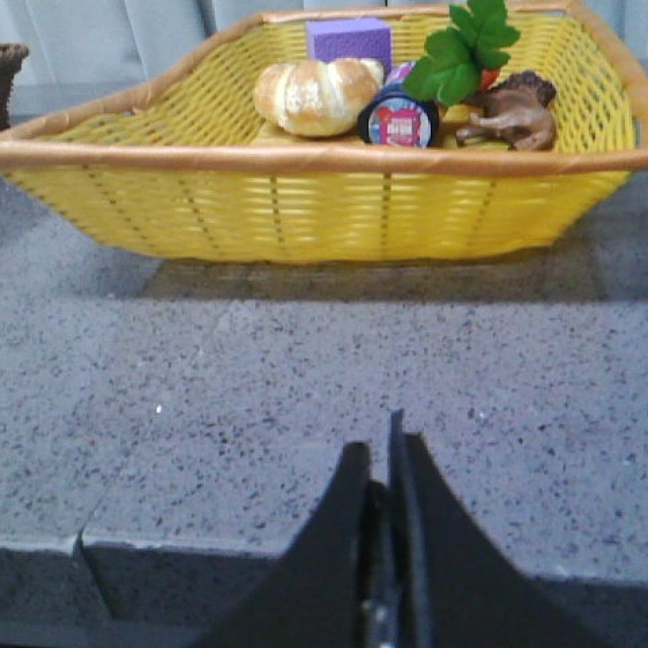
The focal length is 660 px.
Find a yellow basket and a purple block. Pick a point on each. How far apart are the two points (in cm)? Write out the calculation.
Yellow basket: pixel (338, 203), depth ≈ 27.2 cm
Purple block: pixel (347, 38), depth ≈ 49.5 cm
Offset in the image plane ≈ 15.7 cm
Depth offset = 49.5 − 27.2 = 22.3 cm
Total distance = √(offset in the image plane² + depth offset²) = √(15.7² + 22.3²) = 27.3 cm
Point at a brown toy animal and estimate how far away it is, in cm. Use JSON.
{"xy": [512, 114], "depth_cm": 42.0}
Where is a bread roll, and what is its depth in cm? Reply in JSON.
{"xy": [316, 95], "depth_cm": 45.5}
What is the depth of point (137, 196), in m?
0.281
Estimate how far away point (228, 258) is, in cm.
31.1
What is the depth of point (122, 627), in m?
0.207
